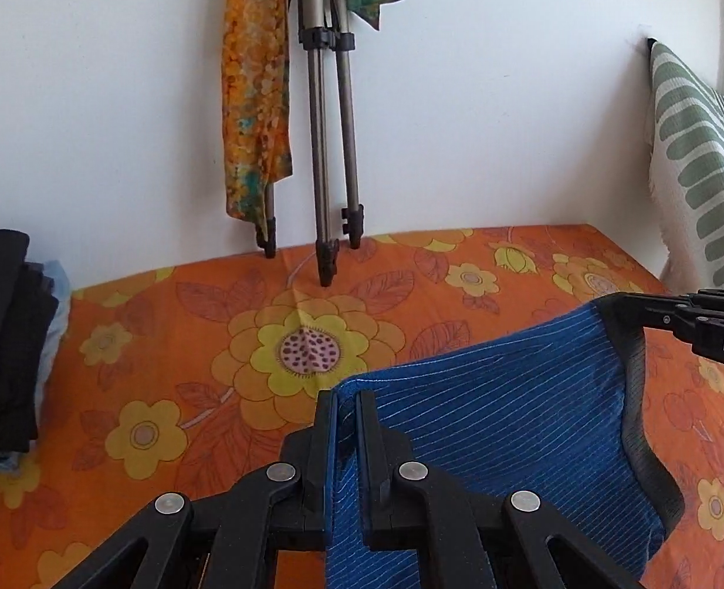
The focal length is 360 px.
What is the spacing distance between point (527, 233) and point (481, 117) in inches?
8.09

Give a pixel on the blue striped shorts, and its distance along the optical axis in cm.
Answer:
(500, 434), 18.2 cm

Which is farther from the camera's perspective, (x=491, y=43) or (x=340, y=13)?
(x=491, y=43)

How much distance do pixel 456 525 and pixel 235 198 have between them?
0.358 m

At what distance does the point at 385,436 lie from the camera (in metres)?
0.096

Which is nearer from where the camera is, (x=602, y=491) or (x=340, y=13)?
(x=602, y=491)

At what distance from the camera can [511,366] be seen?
182mm

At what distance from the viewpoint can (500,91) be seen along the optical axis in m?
0.404

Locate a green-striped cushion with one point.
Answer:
(705,175)

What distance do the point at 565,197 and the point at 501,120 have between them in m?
0.213

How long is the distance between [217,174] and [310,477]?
37.6cm

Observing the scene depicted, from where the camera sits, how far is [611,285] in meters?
0.438

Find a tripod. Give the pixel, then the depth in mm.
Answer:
(320, 152), 312 mm

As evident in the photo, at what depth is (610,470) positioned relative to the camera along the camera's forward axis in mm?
180

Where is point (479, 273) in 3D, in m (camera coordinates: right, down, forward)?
(0.143, -0.026, 0.426)

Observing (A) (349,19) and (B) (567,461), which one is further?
(A) (349,19)

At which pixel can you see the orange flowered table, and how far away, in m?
(212, 340), 0.317 m

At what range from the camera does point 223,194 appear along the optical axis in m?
0.386

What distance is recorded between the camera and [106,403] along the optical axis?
9.73 inches

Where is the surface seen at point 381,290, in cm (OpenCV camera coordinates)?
(2.1, -0.4, 38.9)

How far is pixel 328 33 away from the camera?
0.806ft
